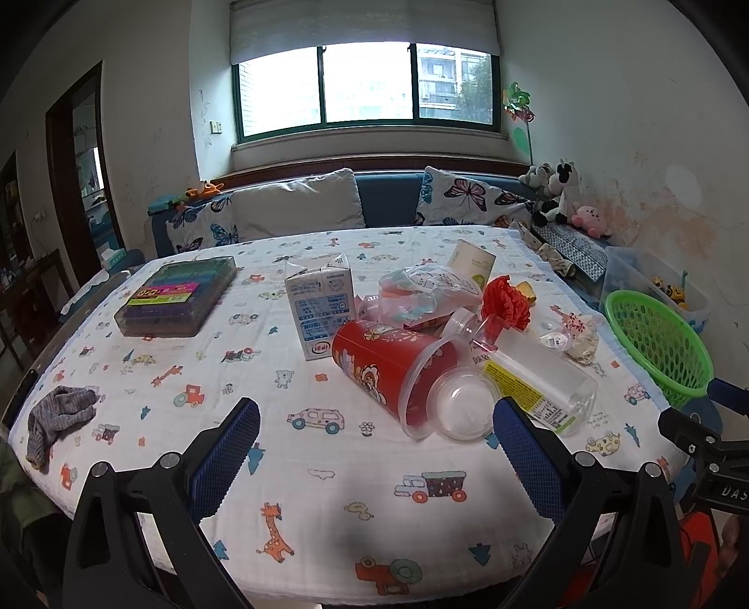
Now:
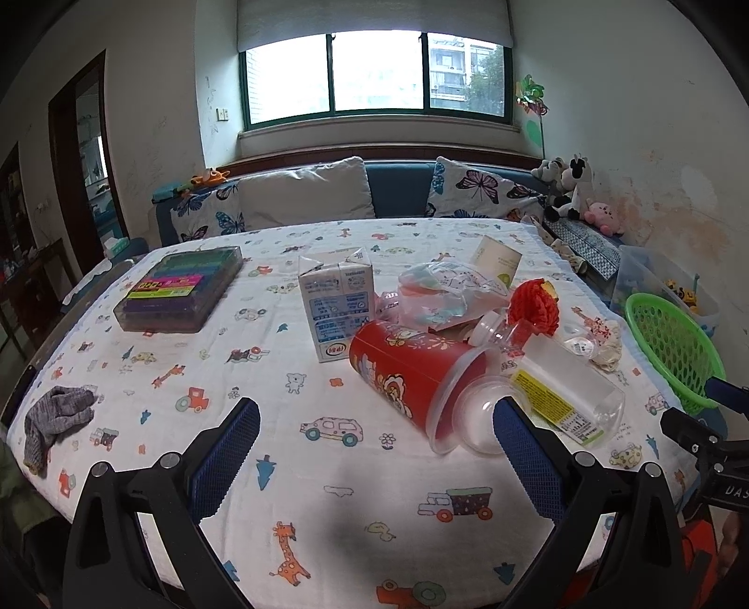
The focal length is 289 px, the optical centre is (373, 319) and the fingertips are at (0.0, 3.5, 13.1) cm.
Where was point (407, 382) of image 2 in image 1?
[381, 372]
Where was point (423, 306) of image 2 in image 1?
[399, 305]
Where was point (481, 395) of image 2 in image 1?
[452, 383]
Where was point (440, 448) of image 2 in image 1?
[415, 433]
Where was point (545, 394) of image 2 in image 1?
[514, 382]
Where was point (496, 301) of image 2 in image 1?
[468, 299]
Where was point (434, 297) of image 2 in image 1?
[409, 297]
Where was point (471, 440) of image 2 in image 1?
[444, 426]
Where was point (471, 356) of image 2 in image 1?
[435, 346]
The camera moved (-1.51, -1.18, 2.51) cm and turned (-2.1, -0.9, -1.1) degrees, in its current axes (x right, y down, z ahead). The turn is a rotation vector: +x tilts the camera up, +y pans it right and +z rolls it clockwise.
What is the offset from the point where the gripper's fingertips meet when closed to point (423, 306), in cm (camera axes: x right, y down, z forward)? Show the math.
Match in image 1: (399, 305)
Lens distortion: small
With the camera's turn undone = (399, 305) rotated by (2.1, 0.9, 1.1) degrees = (404, 295)
Parallax in x = 404 - 423 = -19 px
Pixels from centre = 404 - 373 = 31 px
Depth = (focal length * move right - pixels from centre * move ahead) / parallax = (289 * (-1.51) - 31 * 2.51) / (-19) = (-436.39 - 77.81) / (-19) = -514.2 / (-19) = 27.1 cm
Right of the camera = (x - centre x) * depth / focal length = (423 - 373) * 27.1 / 289 = 4.7 cm
Down from the camera = (y - centre y) * depth / focal length = (306 - 319) * 27.1 / 289 = -1.2 cm
Offset = (right, down, depth) - fingertips = (4.7, -1.2, 27.1) - (0.0, 3.5, 13.1) = (4.7, -4.7, 14.0) cm
Is that point where the fingertips would close? no
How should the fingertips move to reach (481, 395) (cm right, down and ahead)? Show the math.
Match in image 1: (452, 383)
Lens distortion: too large to triangulate
Depth: about 20.8 cm
Right of the camera: about 8.4 cm
Down from the camera: about 5.9 cm
Offset = (right, down, depth) - fingertips = (8.4, 5.9, 20.8) - (0.0, 3.5, 13.1) = (8.4, 2.4, 7.7) cm
Is that point where the fingertips would close? no
